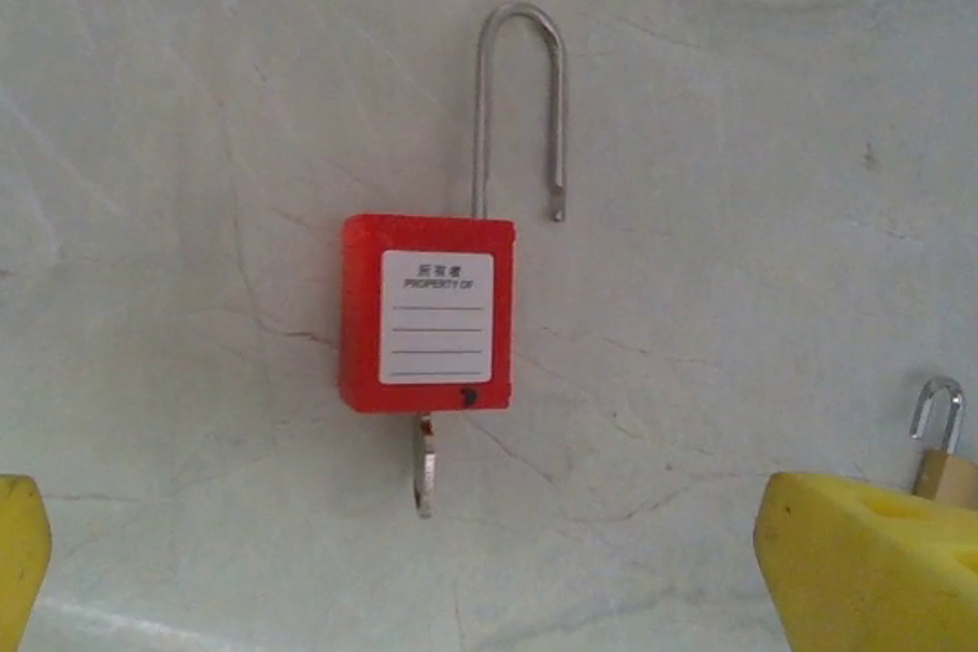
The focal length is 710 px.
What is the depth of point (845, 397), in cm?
22.5
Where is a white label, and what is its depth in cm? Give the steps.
Pixel: (434, 292)
Opposite edges: (435, 382), (439, 252)
Apparent span = √((439 − 435)² + (382 − 252)²) = 130 px
True span ≈ 3.0 cm
Depth = focal length × true span ÷ apparent span = 710 × 3.0 ÷ 130 = 16.4 cm
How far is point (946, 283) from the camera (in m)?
0.237
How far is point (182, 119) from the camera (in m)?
0.167
